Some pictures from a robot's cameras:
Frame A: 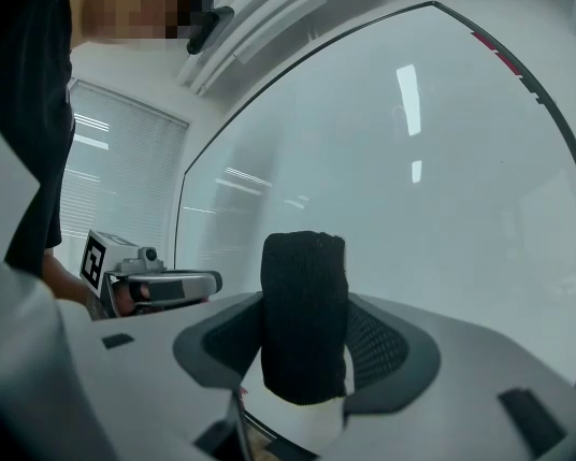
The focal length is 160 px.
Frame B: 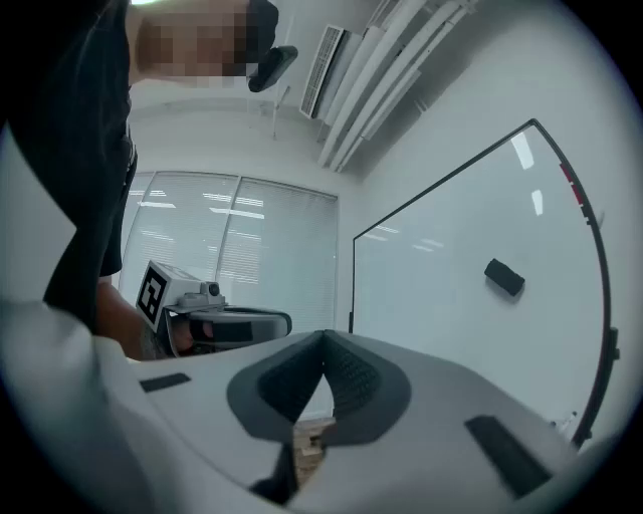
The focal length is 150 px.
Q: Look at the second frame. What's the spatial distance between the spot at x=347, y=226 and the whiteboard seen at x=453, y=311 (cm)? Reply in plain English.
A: Approximately 141.2 cm.
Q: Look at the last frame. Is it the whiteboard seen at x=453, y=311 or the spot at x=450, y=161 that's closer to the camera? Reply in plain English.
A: The whiteboard seen at x=453, y=311, I think.
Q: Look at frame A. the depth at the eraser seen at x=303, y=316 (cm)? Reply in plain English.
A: Depth: 8.4 cm.
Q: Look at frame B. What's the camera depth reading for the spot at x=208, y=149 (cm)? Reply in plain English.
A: 136.3 cm or so.
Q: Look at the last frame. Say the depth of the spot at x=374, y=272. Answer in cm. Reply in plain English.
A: Estimated at 92.6 cm.
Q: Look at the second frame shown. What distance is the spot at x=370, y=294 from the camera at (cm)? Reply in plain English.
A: I'd say 93.4 cm.
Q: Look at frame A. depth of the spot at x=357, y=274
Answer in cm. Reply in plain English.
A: Roughly 17.7 cm.
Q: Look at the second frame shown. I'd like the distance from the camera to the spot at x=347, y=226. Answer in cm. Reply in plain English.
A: Its depth is about 171.0 cm.
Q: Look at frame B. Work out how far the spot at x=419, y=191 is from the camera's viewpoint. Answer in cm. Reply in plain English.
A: Roughly 96.2 cm.
